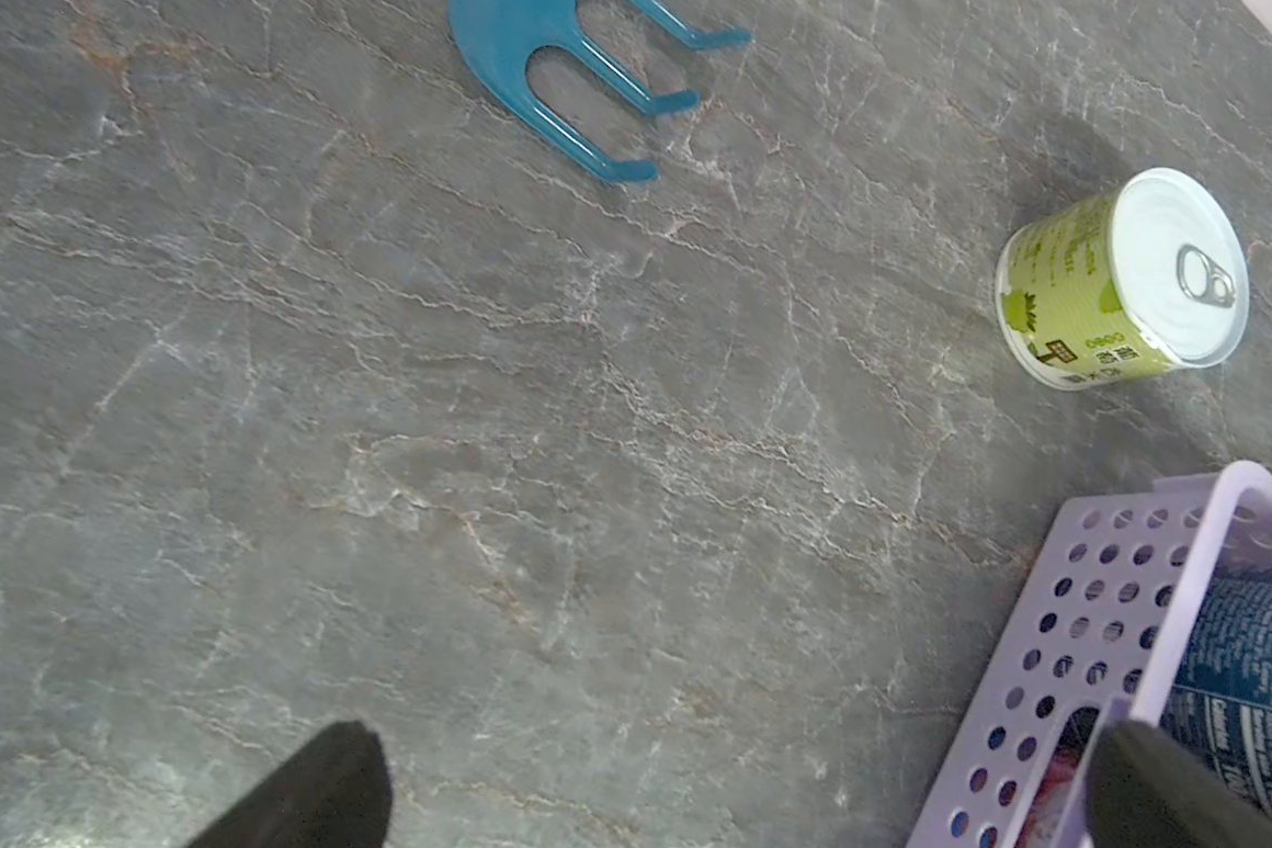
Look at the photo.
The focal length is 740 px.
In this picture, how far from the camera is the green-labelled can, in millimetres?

275

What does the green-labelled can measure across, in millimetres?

68

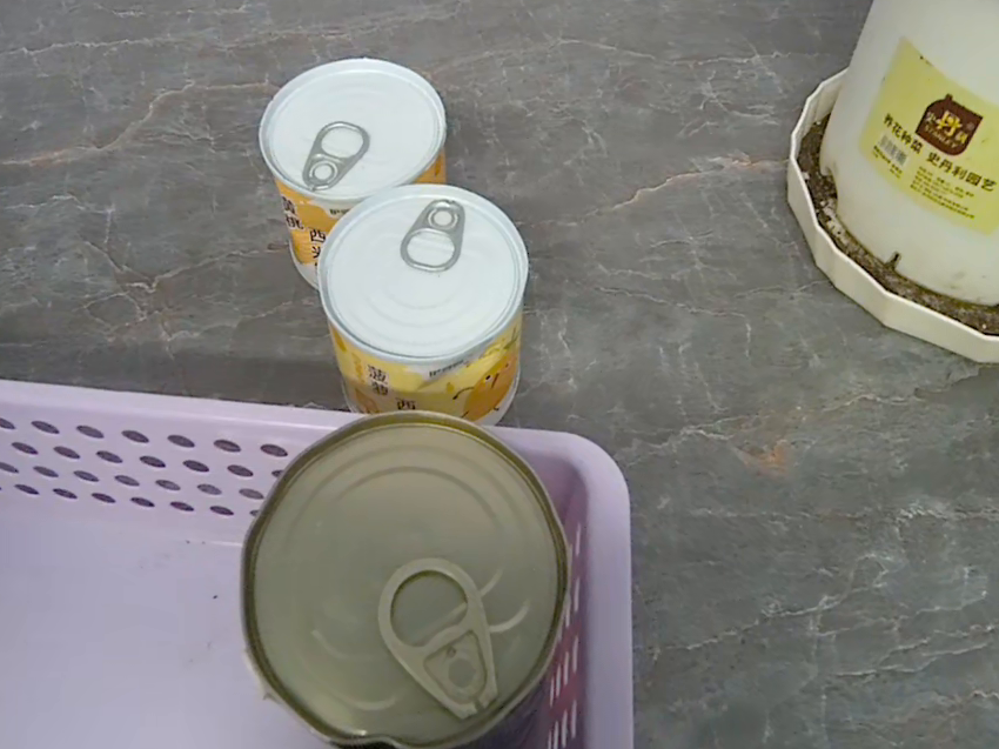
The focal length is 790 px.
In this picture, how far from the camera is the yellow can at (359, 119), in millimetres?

322

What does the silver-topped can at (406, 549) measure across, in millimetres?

74

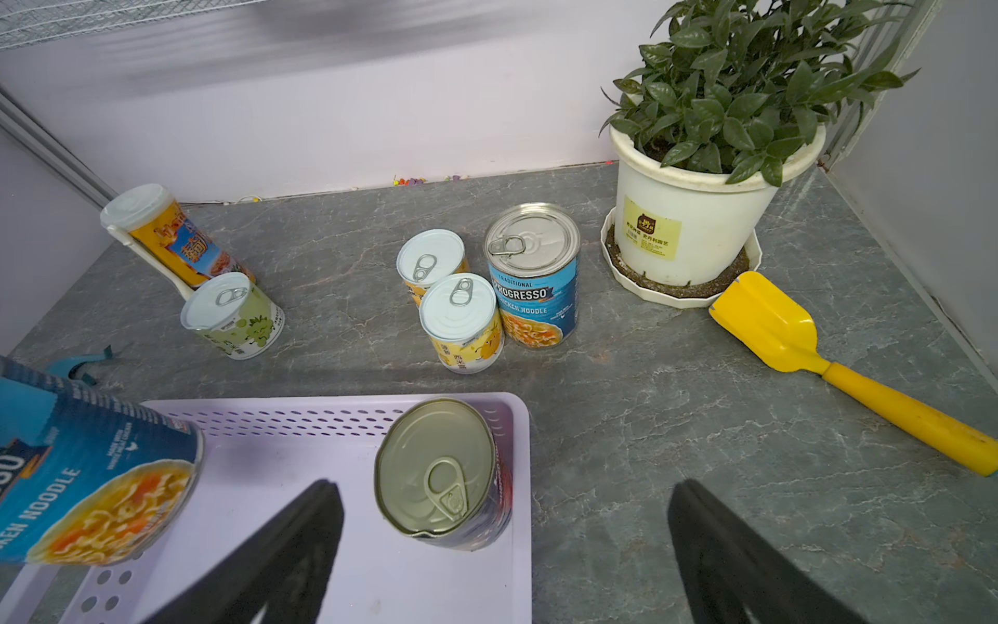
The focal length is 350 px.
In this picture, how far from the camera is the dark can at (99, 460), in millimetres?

182

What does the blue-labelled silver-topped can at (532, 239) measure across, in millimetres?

72

